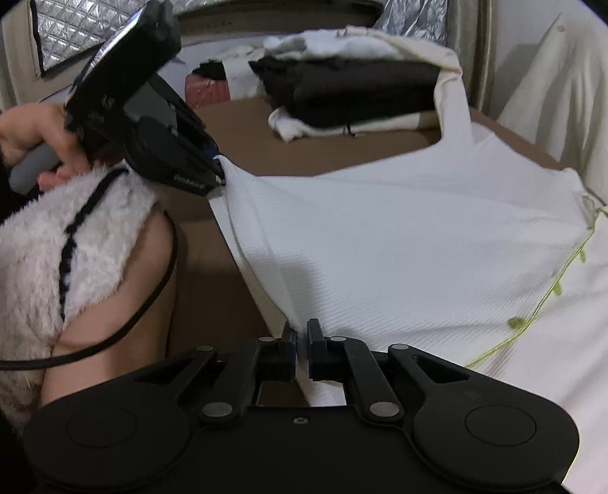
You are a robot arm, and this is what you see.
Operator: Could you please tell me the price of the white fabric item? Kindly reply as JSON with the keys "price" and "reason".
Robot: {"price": null, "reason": "The price can't be told from the photo."}
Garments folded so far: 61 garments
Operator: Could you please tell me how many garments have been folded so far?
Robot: So far, 61 garments have been folded.
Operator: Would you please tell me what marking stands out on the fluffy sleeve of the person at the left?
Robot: The fluffy sleeve has a black braided-looking stripe running along it.
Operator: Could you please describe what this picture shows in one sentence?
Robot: A black gripper is in the foreground near a piece of white fabric on a brown surface, while a person in a fluffy sleeve holds another black handheld device at the fabric's edge and folded clothes lie behind.
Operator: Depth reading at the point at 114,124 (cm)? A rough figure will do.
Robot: 14
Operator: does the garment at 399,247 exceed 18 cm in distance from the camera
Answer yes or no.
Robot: Yes.
